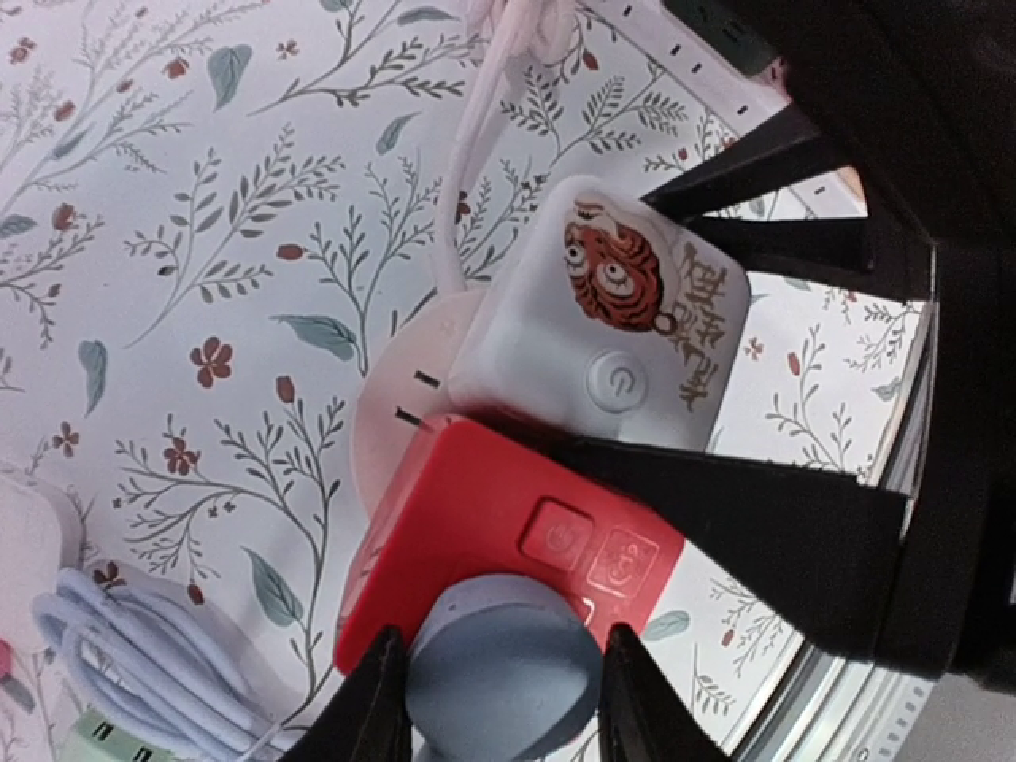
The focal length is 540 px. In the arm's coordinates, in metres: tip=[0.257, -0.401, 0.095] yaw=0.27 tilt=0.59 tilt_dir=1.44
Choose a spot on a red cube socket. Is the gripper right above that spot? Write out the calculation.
Red cube socket: pixel (473, 507)
Going straight down, the gripper lands at: (504, 653)
Offset right in the image ≈ -0.005 m
Offset up in the image ≈ 0.028 m
Image right, in the arm's axes = (cos(yaw), sin(yaw)) = (cos(0.27), sin(0.27)) = (0.964, 0.267)
Image up, in the arm's axes = (-sin(yaw), cos(yaw)) = (-0.267, 0.964)
Move = offset right × image right + offset up × image up = -0.005 × (0.964, 0.267) + 0.028 × (-0.267, 0.964) = (-0.012, 0.026) m
Goal = tip + move = (0.257, -0.401) + (-0.012, 0.026) = (0.245, -0.375) m
Length of the move = √((-0.012)² + 0.026²) = 0.029 m
Lined up (within 0.02 m)? 0.029 ≥ 0.02, so no
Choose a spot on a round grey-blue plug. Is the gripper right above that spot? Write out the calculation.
Round grey-blue plug: pixel (505, 665)
Going straight down, the gripper lands at: (504, 653)
Offset right in the image ≈ -0.003 m
Offset up in the image ≈ 0.002 m
Image right, in the arm's axes = (cos(yaw), sin(yaw)) = (cos(0.27), sin(0.27)) = (0.964, 0.267)
Image up, in the arm's axes = (-sin(yaw), cos(yaw)) = (-0.267, 0.964)
Move = offset right × image right + offset up × image up = -0.003 × (0.964, 0.267) + 0.002 × (-0.267, 0.964) = (-0.003, 0.001) m
Goal = tip + move = (0.257, -0.401) + (-0.003, 0.001) = (0.254, -0.400) m
Length of the move = √((-0.003)² + 0.001²) = 0.003 m
Lined up (within 0.02 m)? 0.003 < 0.02, so yes
